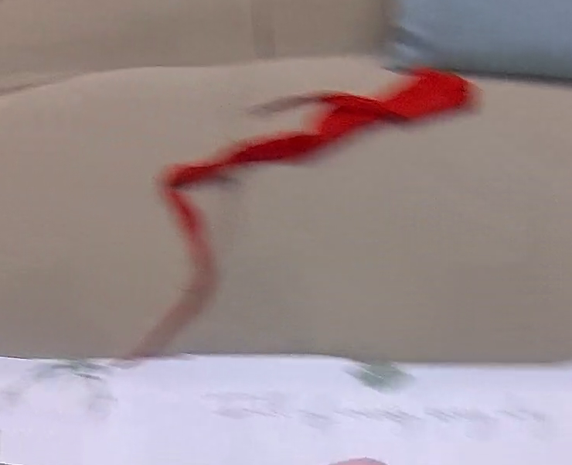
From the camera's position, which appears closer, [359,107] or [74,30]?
[359,107]

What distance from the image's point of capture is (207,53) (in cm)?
97.3

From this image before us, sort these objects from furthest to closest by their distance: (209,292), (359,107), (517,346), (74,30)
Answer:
(74,30), (359,107), (209,292), (517,346)

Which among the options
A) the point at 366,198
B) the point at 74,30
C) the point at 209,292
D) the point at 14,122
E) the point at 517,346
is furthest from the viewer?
the point at 74,30

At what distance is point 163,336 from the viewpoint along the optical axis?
524 millimetres

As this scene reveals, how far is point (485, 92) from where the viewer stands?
0.75 m

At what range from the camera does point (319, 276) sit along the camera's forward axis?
54.6 centimetres

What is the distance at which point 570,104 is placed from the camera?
29.08 inches

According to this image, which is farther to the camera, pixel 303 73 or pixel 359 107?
pixel 303 73

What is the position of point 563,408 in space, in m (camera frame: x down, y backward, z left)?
(0.133, -0.413, -0.225)

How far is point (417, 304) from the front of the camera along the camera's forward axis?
20.02 inches

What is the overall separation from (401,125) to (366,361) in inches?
13.12

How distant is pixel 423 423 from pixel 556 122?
483mm

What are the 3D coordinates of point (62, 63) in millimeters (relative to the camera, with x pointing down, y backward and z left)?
(-328, -987, 405)

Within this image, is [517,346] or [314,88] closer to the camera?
[517,346]

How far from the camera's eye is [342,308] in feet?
1.69

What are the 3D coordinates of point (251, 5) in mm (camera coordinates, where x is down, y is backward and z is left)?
(-394, -942, 58)

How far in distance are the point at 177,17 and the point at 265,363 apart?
0.70 m

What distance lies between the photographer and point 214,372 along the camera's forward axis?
47.9 cm

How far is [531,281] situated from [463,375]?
0.13 meters

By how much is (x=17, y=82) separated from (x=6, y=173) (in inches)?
13.38

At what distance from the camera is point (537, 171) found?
0.63m

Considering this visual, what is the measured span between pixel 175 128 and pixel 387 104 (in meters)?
0.28
